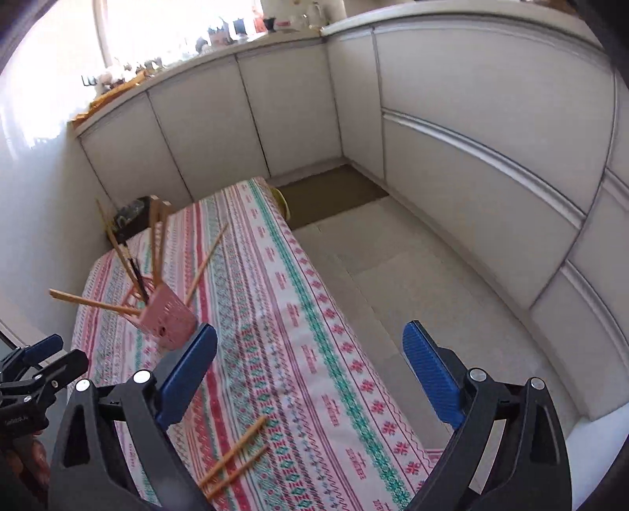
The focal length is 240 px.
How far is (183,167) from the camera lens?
931mm

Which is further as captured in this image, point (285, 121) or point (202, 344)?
point (285, 121)

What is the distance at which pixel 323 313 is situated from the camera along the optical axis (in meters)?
0.319

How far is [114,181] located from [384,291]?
4.019 ft

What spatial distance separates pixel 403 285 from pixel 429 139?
0.446 meters

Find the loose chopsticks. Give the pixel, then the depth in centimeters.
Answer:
[230, 453], 19.9 centimeters

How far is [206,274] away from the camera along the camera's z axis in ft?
1.375

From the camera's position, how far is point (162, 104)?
0.706 metres

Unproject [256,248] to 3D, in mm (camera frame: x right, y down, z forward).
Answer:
(-99, -21, 442)

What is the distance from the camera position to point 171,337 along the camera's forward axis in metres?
0.293

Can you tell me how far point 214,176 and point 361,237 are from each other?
0.719 meters

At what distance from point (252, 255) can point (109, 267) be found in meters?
0.454

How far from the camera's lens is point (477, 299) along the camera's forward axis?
59.6cm

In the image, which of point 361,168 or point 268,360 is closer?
point 268,360

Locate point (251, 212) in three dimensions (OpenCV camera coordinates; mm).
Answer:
(-132, -108, 526)

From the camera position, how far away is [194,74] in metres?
0.680

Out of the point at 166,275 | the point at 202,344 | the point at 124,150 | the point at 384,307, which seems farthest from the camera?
the point at 124,150

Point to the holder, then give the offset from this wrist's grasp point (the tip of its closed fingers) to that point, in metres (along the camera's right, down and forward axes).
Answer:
(167,318), offset (-0.199, 0.045, 0.158)

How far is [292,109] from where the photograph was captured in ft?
3.098
